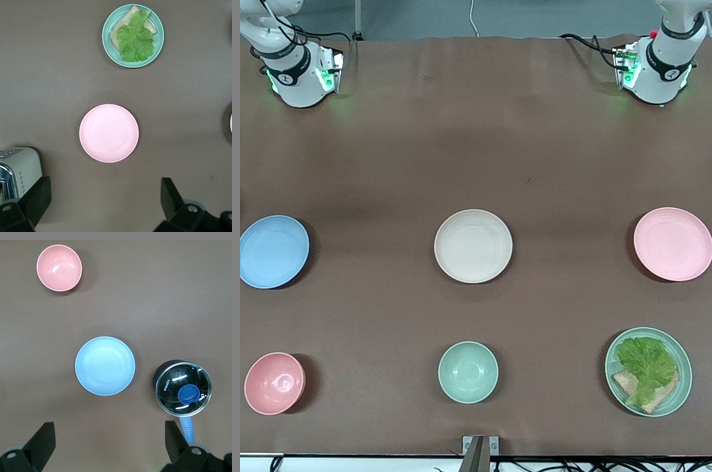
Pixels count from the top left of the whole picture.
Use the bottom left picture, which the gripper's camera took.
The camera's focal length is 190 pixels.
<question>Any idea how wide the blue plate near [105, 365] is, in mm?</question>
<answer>Somewhere near 200 mm.</answer>
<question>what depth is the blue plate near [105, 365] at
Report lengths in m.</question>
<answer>0.632 m, roughly.</answer>
